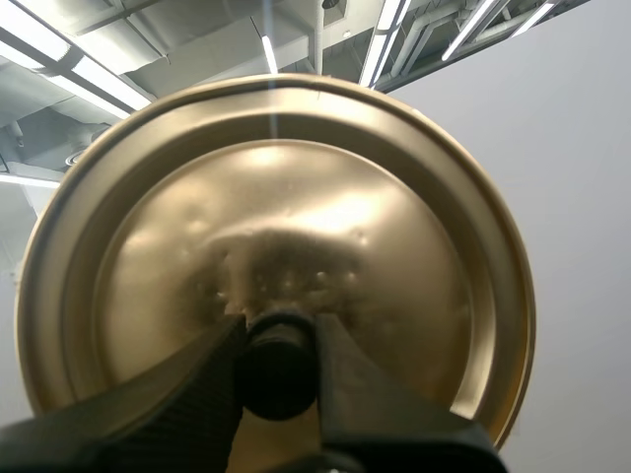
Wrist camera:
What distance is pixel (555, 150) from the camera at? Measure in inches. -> 20
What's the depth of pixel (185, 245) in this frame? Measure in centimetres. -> 13
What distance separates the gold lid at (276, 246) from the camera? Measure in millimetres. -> 133
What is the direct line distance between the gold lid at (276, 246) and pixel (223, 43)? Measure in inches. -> 136
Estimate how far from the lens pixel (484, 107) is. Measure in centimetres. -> 54
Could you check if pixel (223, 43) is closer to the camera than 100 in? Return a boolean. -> false
